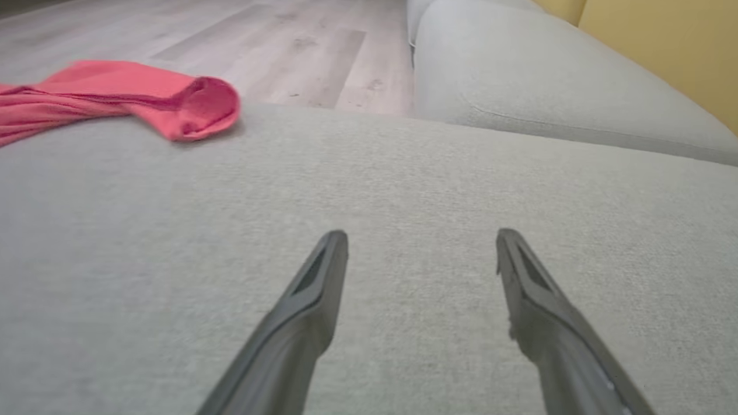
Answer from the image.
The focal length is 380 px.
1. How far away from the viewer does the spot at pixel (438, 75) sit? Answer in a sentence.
The depth is 767 millimeters.
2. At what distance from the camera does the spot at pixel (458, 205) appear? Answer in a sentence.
I'd say 270 millimeters.
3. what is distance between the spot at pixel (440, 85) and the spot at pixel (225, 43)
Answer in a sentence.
The distance is about 1354 millimeters.
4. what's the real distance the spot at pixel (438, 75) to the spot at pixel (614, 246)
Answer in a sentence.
I get 603 millimeters.
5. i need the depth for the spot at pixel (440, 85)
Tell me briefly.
Estimated at 728 millimeters.
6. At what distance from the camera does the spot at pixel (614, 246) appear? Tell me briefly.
Maybe 243 millimeters.
